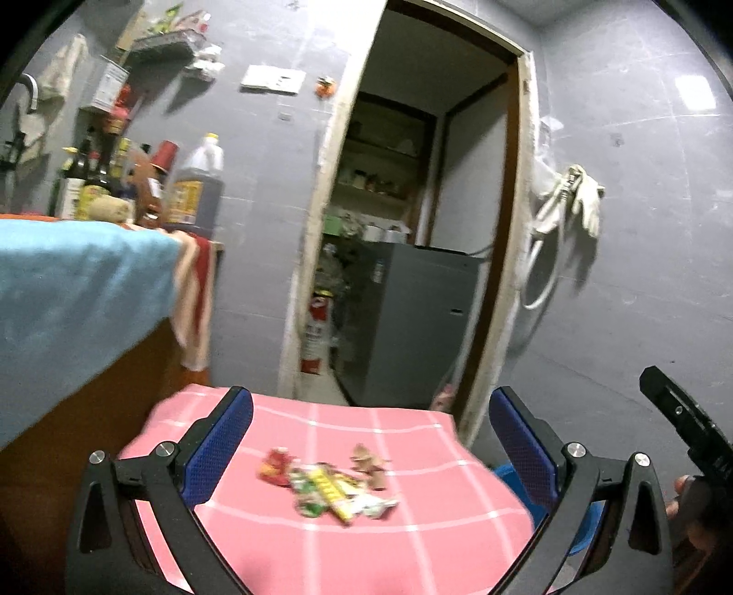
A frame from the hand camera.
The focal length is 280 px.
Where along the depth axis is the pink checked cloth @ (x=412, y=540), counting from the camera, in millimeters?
approx. 215 mm

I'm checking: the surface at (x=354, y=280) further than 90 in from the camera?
no

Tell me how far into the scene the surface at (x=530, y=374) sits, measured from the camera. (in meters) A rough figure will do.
approx. 0.91 m

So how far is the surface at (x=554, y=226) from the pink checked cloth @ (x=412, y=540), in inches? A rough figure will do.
approx. 37 in

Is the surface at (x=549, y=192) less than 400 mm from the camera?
no

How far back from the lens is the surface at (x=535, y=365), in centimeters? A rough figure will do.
approx. 90 cm

